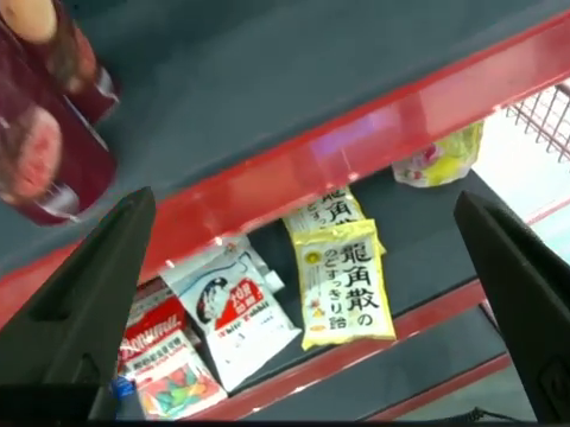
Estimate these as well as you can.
At what distance from the camera does pixel (254, 144) appear? Roughly is fine.
Answer:
23 cm
In terms of depth, which comes first from the camera: pixel (147, 371) or pixel (397, 99)?
Answer:
Pixel (397, 99)
Estimate the camera's range to pixel (470, 70). Roughly is fine.
Answer:
23 cm
distance camera pixel (375, 70)
Roughly is fine.
Answer:
24 cm
is pixel (145, 135) closer than 35 cm to the camera
True or false?
Answer:
True
Camera-to-pixel (375, 152) range? Roughly is fine.
Answer:
24 cm
